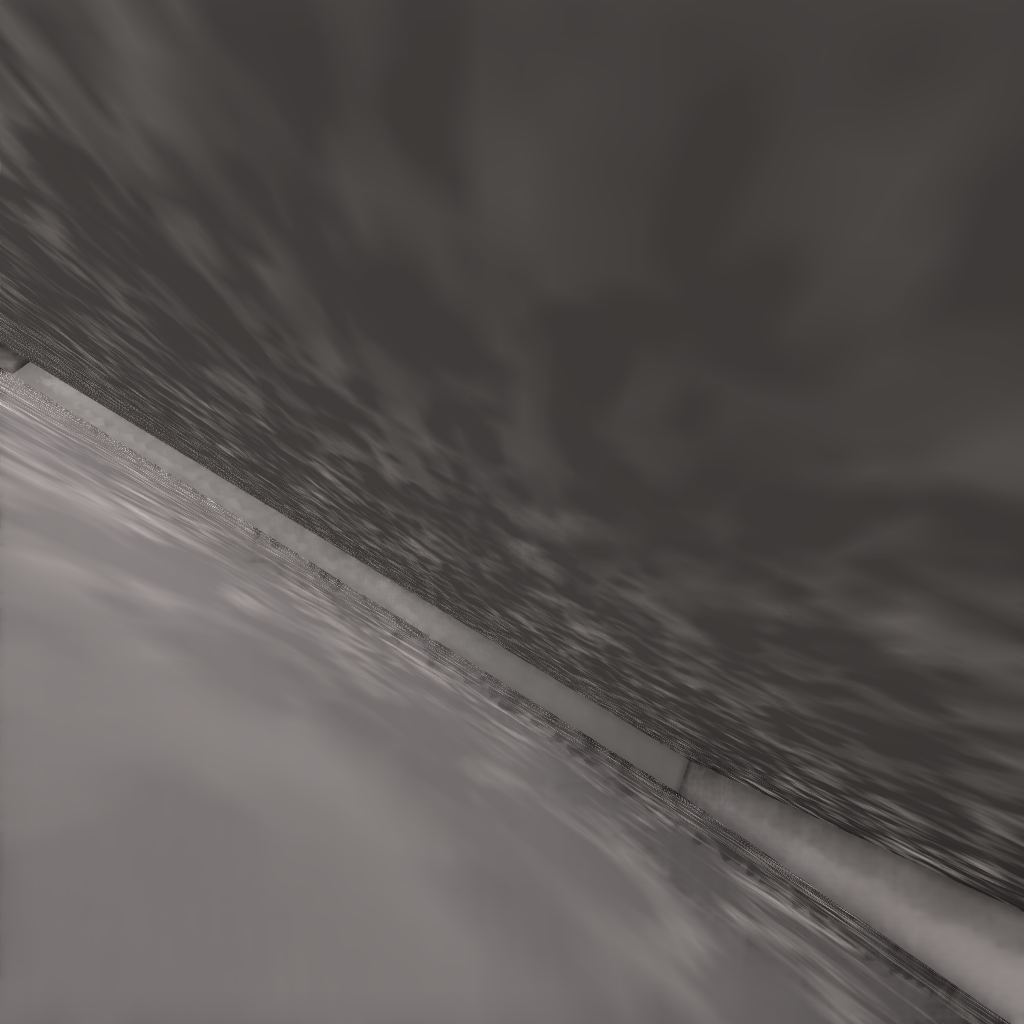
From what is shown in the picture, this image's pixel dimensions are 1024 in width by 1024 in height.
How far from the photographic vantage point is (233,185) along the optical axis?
109mm

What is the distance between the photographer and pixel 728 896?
16.4 cm

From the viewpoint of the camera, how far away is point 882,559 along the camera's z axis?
0.100 meters

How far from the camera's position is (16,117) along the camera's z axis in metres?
0.138

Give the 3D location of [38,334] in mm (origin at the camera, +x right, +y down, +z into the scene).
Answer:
(-861, -323, 704)

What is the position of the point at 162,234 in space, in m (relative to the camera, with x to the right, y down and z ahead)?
(-0.138, -0.110, 0.153)

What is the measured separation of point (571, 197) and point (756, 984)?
171mm

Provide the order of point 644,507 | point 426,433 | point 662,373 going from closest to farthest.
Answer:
1. point 662,373
2. point 644,507
3. point 426,433

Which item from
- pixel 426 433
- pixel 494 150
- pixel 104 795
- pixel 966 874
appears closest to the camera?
pixel 104 795

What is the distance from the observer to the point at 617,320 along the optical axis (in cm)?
8.2

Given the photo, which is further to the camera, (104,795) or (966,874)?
(966,874)

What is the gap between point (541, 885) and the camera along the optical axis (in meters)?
0.073

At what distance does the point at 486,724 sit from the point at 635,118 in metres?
0.245

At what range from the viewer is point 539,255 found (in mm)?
79

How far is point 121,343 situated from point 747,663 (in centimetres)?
59.2

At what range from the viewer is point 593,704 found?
4.340 feet

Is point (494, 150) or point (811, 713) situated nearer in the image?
point (494, 150)

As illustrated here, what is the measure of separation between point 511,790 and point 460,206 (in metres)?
0.157

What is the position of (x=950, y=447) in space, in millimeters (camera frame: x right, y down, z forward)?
(78, -12, 69)

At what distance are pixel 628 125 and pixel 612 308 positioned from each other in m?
0.028

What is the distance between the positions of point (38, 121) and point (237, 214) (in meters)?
0.090

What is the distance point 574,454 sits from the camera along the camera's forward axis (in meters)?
0.132

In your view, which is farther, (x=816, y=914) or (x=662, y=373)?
(x=816, y=914)
